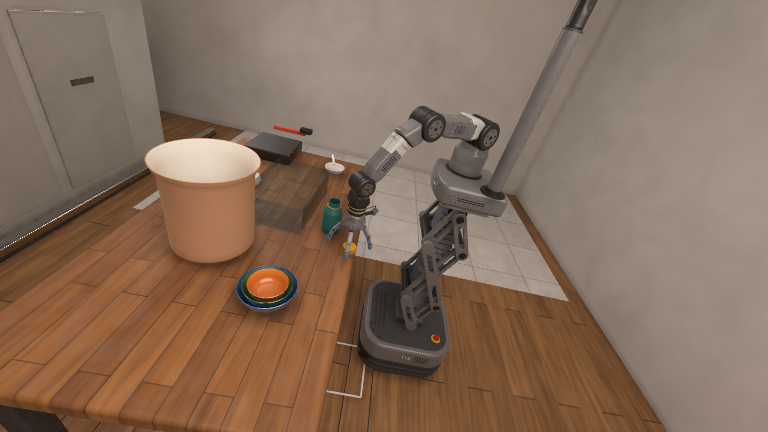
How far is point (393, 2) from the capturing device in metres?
2.94

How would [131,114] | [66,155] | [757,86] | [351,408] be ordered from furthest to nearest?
[131,114], [66,155], [757,86], [351,408]

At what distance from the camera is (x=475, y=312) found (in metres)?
2.09

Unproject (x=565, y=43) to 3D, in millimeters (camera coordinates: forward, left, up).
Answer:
(804, -480, 456)

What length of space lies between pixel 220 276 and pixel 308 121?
306.9 centimetres

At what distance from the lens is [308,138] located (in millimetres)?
3713

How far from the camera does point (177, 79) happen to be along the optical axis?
11.248ft

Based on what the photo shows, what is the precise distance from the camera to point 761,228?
1481 mm

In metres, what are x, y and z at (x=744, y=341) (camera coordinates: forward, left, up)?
(1.450, -1.719, -0.598)

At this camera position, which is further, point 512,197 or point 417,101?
point 512,197

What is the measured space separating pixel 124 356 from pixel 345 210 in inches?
31.69

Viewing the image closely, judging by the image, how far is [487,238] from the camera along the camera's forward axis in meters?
2.92

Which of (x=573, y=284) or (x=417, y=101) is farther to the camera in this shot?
(x=417, y=101)

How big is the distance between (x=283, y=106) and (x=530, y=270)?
122.95 inches

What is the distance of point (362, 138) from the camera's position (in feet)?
12.06

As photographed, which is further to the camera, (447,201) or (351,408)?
(351,408)

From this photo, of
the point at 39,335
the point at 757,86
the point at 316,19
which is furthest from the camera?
the point at 316,19

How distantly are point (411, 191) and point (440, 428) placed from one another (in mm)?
2323

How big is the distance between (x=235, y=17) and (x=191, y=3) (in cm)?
43.4

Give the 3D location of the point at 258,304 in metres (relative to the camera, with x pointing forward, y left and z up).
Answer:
(0.758, 0.313, -0.220)

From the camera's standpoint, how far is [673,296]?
1.80 m

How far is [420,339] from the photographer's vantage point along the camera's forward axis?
151.5 cm

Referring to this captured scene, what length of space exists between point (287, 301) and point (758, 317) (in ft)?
6.93
